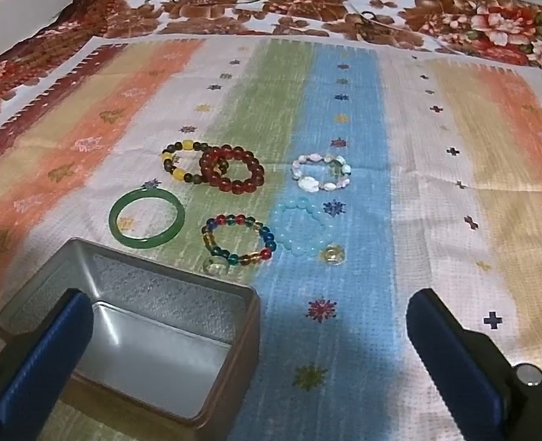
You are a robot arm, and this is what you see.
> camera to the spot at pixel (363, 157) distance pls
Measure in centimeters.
42.5 cm
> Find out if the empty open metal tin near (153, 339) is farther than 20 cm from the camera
yes
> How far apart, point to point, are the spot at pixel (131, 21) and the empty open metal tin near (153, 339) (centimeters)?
88.3 cm
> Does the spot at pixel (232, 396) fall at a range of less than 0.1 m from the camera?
no
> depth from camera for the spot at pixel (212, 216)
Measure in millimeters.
365 mm
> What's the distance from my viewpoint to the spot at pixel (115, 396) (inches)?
6.5 in
